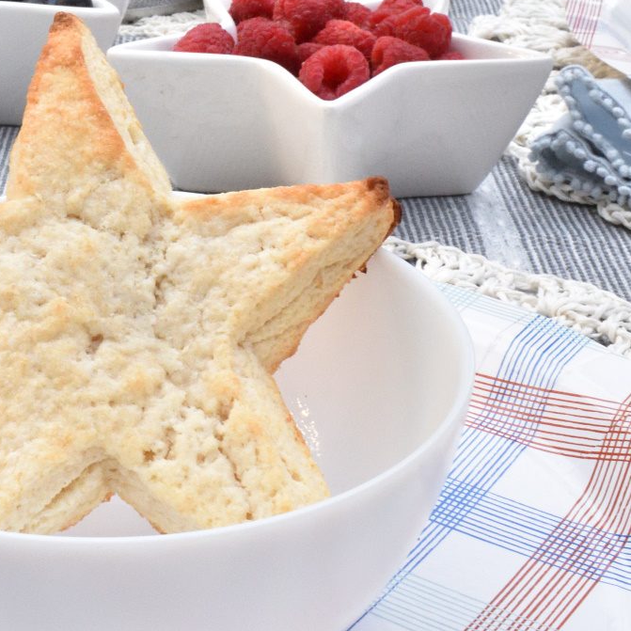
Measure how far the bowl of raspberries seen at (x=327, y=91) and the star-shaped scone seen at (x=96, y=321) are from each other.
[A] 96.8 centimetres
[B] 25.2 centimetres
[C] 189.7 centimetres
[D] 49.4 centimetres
[B] 25.2 centimetres

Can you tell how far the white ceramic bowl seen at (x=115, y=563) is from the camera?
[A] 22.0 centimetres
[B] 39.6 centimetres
[B] 39.6 centimetres

